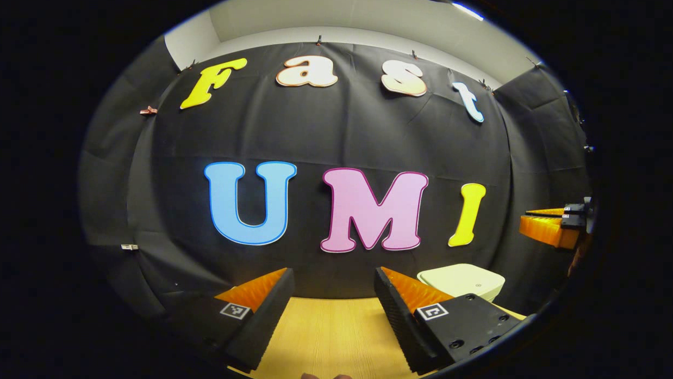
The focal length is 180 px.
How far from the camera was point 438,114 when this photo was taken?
565 mm

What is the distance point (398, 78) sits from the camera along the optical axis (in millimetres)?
567

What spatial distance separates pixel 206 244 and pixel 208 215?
0.472 feet

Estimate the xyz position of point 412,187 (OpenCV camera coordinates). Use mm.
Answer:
(262, -11, 561)

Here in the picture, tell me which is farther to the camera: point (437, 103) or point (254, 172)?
point (437, 103)

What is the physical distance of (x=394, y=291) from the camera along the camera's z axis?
3.27 inches

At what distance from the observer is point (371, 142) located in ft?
1.813

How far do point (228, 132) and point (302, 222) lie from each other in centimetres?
44.6

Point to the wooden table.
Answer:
(327, 329)

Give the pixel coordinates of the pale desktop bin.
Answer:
(463, 280)

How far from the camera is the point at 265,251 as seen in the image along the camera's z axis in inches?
20.70

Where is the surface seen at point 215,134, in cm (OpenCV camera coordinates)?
(-44.4, -23.5, 49.8)

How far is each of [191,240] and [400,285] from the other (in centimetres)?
75.9

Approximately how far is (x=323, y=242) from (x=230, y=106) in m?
0.667

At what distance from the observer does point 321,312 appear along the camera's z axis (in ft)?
1.667

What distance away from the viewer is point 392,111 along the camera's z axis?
1.853 feet

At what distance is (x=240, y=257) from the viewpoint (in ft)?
1.711
